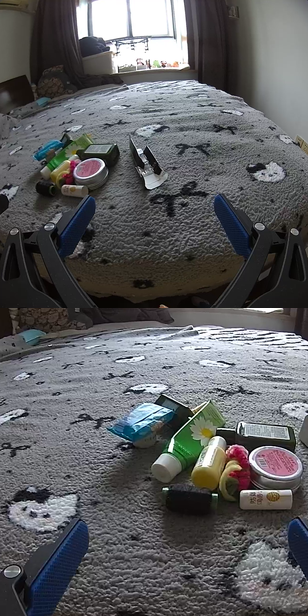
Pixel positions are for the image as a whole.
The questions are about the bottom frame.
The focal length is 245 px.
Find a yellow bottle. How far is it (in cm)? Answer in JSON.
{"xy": [210, 463], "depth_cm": 26.0}
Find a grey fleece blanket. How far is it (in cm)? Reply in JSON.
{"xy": [70, 402], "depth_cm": 46.5}
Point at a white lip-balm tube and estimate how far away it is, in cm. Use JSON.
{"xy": [265, 499], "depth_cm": 23.0}
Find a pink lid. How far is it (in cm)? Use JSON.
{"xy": [275, 467], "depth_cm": 25.7}
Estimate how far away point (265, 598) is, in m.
0.167
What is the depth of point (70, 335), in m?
1.251
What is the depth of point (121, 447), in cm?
32.8
